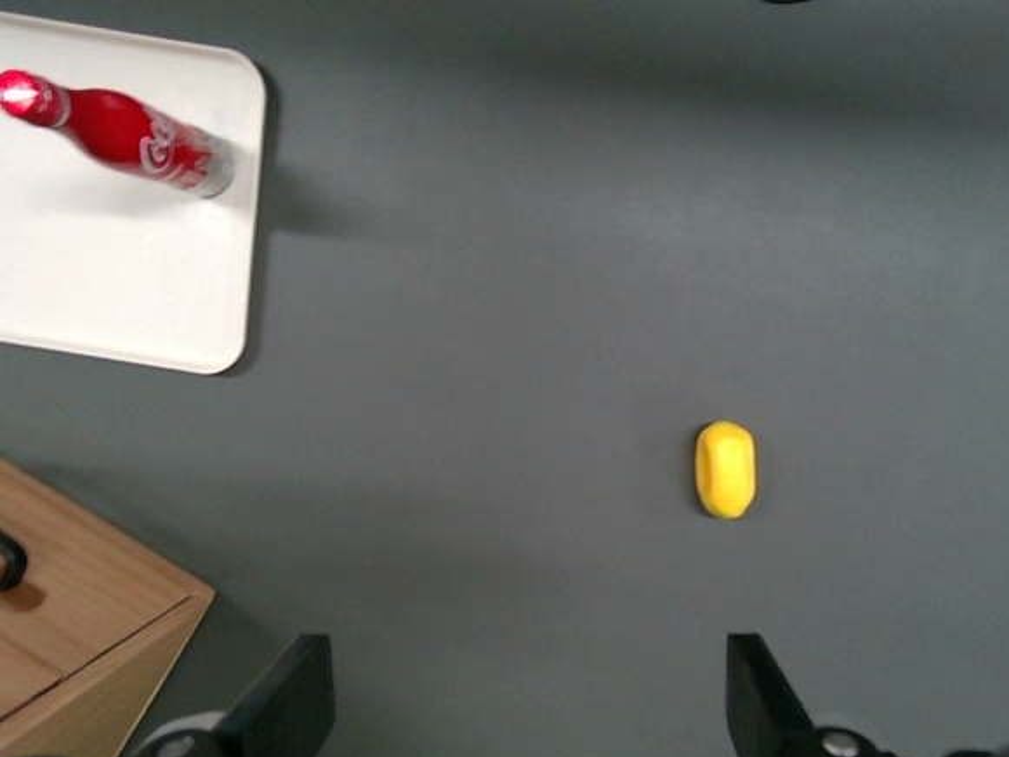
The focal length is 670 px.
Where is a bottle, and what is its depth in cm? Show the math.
Location: (125, 134)
Endpoints: (99, 162), (129, 97)
Size in pixels = sqrt((129 - 99)**2 + (162 - 97)**2) = 72 px
Physical size ~ 4.8 cm
Depth = focal length * physical size / size in pixels = 670 * 4.8 / 72 = 44.7 cm
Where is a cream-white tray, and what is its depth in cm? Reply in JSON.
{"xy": [125, 268], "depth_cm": 56.9}
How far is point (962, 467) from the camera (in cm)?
57.9
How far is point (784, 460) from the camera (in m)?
0.58
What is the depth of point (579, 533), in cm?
59.6
